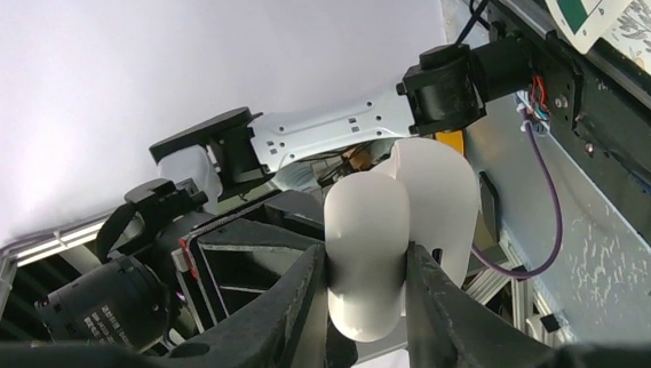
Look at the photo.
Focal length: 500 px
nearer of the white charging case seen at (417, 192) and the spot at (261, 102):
white charging case seen at (417, 192)
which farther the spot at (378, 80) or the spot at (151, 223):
spot at (378, 80)
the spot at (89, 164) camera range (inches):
36
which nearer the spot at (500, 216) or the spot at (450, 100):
spot at (450, 100)
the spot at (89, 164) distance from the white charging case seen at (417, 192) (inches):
35
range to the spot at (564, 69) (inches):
18
